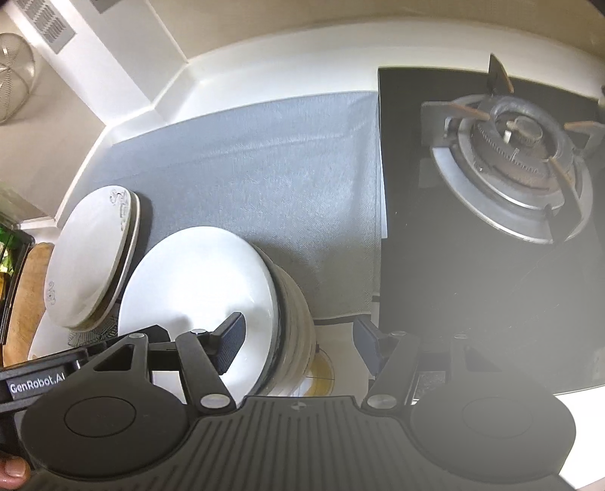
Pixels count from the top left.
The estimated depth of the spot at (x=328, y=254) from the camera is 24.0 cm.
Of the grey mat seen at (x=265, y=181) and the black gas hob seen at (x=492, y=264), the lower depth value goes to the black gas hob.
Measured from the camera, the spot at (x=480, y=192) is 21.8 cm away.
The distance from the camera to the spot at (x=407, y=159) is 25.8 cm.
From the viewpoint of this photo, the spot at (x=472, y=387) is 5.7 cm away.
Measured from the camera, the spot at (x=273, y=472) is 3.9 cm away.
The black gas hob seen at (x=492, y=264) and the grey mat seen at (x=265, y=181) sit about 23.7 cm from each other.
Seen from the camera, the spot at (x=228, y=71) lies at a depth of 45.8 cm.
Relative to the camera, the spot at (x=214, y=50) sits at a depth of 42.4 cm.
